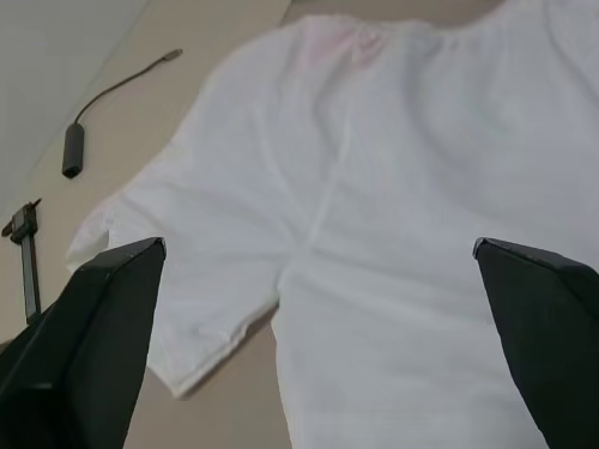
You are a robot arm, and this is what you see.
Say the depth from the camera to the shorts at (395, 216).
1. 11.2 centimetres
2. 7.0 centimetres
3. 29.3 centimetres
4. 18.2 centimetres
3.
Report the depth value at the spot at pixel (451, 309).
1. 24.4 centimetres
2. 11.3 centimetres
1.
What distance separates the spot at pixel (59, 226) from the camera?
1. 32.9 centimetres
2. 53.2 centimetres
2.
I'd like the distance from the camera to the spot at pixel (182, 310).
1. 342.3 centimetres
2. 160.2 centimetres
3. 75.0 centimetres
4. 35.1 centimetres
4.
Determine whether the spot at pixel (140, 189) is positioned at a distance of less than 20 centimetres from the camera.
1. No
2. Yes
1.
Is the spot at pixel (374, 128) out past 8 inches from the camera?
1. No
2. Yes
2.
